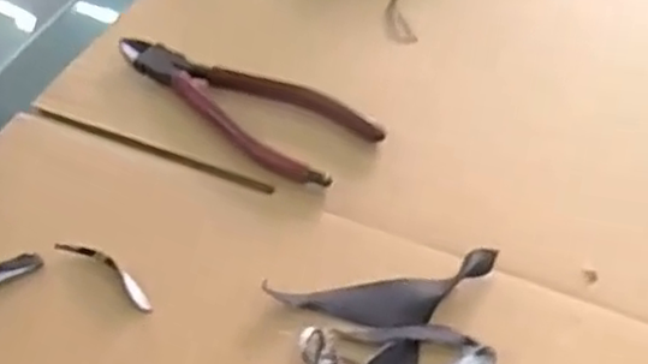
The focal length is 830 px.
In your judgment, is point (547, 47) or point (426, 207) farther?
point (547, 47)

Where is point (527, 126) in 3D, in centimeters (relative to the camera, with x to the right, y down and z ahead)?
(10.2, -2.8, 42.4)

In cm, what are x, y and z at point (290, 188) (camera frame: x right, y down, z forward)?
(-1.6, 0.3, 39.5)

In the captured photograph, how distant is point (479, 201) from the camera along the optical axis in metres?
0.390

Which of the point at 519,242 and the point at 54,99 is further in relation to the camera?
the point at 54,99

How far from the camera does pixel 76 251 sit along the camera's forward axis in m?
0.370

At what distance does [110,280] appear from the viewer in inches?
14.10

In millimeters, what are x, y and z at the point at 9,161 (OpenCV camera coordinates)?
(-156, -10, 407)

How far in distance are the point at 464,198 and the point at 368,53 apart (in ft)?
0.369

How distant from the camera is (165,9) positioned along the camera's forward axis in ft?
1.604

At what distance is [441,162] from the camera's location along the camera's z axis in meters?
0.407

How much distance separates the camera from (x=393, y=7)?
0.486 meters

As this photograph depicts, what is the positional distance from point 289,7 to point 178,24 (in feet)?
0.215

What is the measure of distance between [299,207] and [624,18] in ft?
0.734

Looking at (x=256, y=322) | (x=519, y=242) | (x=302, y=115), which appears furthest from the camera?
(x=302, y=115)

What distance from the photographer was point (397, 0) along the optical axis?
49.0 centimetres

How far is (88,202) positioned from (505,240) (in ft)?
0.630

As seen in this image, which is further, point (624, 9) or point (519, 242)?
point (624, 9)

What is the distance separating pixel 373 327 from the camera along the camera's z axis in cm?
33.9

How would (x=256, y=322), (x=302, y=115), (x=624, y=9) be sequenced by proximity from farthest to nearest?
(x=624, y=9) → (x=302, y=115) → (x=256, y=322)

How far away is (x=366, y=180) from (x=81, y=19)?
0.242 metres

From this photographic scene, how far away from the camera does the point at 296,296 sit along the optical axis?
1.134ft

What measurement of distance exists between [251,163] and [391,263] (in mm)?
90
